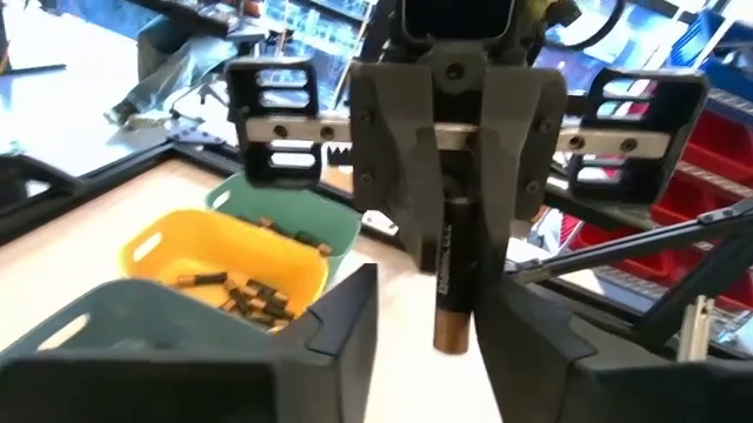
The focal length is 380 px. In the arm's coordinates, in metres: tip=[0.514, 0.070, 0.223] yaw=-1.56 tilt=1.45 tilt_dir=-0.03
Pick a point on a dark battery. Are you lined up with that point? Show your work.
Dark battery: pixel (453, 276)
Where the gripper would land if lowered straight down: (415, 281)
Offset right in the picture: about 0.005 m
Offset up in the picture: about -0.008 m
Picture right, in the arm's axes = (cos(yaw), sin(yaw)) = (cos(-1.56), sin(-1.56)) = (0.011, -1.000)
Picture up, in the arm's axes = (-sin(yaw), cos(yaw)) = (1.000, 0.011)
Move = offset right * picture right + offset up * picture up = 0.005 * (0.011, -1.000) + (-0.008) * (1.000, 0.011) = (-0.008, -0.005) m
Target = tip + move = (0.514, 0.070) + (-0.008, -0.005) = (0.506, 0.065) m
Distance to move = sqrt((-0.008)^2 + (-0.005)^2) = 0.009 m
Lined up (within 0.02 m)? 0.009 < 0.02, so yes
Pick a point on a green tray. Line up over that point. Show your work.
Green tray: pixel (312, 223)
Where the gripper would land if lowered straight down: (415, 281)
Offset right in the picture: about -0.038 m
Offset up in the picture: about 0.315 m
Picture right, in the arm's axes = (cos(yaw), sin(yaw)) = (cos(-1.56), sin(-1.56)) = (0.011, -1.000)
Picture up, in the arm's axes = (-sin(yaw), cos(yaw)) = (1.000, 0.011)
Move = offset right * picture right + offset up * picture up = -0.038 * (0.011, -1.000) + 0.315 * (1.000, 0.011) = (0.315, 0.041) m
Target = tip + move = (0.514, 0.070) + (0.315, 0.041) = (0.829, 0.111) m
Distance to move = sqrt(0.315^2 + 0.041^2) = 0.318 m
Already lined up (within 0.02 m)? 0.318 >= 0.02, so no
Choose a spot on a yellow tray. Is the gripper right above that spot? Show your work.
Yellow tray: pixel (225, 264)
Where the gripper would land if lowered straight down: (415, 281)
Offset right in the picture: about -0.107 m
Offset up in the picture: about 0.225 m
Picture right, in the arm's axes = (cos(yaw), sin(yaw)) = (cos(-1.56), sin(-1.56)) = (0.011, -1.000)
Picture up, in the arm's axes = (-sin(yaw), cos(yaw)) = (1.000, 0.011)
Move = offset right * picture right + offset up * picture up = -0.107 * (0.011, -1.000) + 0.225 * (1.000, 0.011) = (0.224, 0.109) m
Target = tip + move = (0.514, 0.070) + (0.224, 0.109) = (0.738, 0.179) m
Distance to move = sqrt(0.224^2 + 0.109^2) = 0.249 m
Lined up (within 0.02 m)? 0.249 >= 0.02, so no
